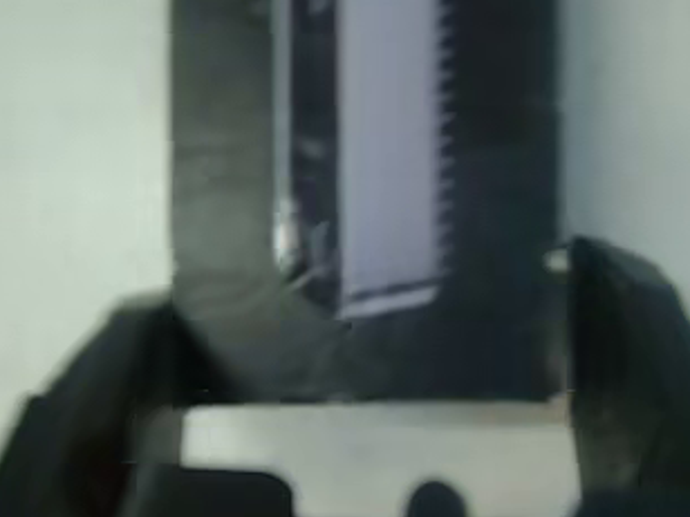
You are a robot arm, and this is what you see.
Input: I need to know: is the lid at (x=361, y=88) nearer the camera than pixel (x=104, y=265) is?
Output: yes
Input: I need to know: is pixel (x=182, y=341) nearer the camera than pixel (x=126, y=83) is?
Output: yes
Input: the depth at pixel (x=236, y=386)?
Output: 9.3 centimetres
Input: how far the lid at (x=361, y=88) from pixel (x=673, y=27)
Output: 5.3 centimetres
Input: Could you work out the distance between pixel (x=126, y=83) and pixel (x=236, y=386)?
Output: 6.2 centimetres
